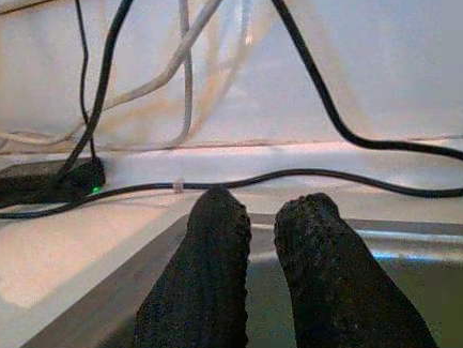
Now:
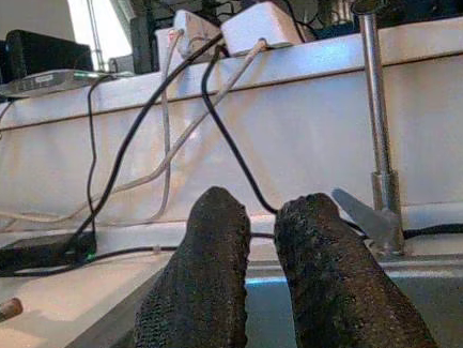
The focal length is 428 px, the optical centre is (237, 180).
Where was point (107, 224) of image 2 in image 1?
[116, 148]
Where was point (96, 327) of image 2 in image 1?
[60, 330]
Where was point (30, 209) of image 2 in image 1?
[24, 125]
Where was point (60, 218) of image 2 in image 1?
[56, 140]
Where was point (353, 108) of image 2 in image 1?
out of view
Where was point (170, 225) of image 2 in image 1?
[200, 152]
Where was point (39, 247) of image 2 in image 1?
[28, 179]
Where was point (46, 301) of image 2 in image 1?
[17, 263]
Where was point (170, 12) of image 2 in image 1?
out of view
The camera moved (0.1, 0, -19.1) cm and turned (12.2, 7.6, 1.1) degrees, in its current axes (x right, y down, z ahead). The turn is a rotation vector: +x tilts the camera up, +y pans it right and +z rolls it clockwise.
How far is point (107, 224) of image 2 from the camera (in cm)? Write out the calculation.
Match in image 1: (116, 148)
Lens distortion: small
Corrected for the turn = (116, 148) rotated by (-12.2, -7.6, -1.1) degrees = (51, 243)
Shift in x = 51 - 107 = -56 px
Pixels from centre = 51 - 237 = -186 px
Depth = (focal length × move right - pixels from centre × move ahead) / shift = (428 × 0.1 - (-186) × (-19.1)) / (-56) = (42.8 - 3552.6) / (-56) = -3509.8 / (-56) = 62.7 cm
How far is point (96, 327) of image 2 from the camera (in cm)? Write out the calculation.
Match in image 1: (60, 330)
Lens distortion: small
Corrected for the turn = (60, 330) rotated by (-12.2, -7.6, -1.1) degrees = (-32, 463)
Shift in y = 463 - 327 = 136 px
Pixels from centre = 463 - 180 = 283 px
Depth = (focal length × move down - pixels from centre × move ahead) / shift = (428 × 0 - 283 × (-19.1)) / 136 = (0 - (-5405.3)) / 136 = 5405.3 / 136 = 39.7 cm
